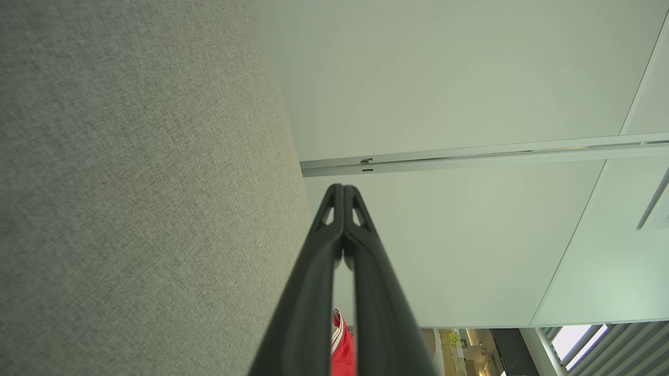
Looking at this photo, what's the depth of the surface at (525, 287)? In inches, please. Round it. 41 inches
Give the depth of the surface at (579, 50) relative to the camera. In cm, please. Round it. 58 centimeters
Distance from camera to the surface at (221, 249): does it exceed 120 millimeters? Yes
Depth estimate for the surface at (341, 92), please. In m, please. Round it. 0.67 meters
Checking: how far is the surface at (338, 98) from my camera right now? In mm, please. 684 millimeters
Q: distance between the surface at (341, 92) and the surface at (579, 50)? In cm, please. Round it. 58 centimeters
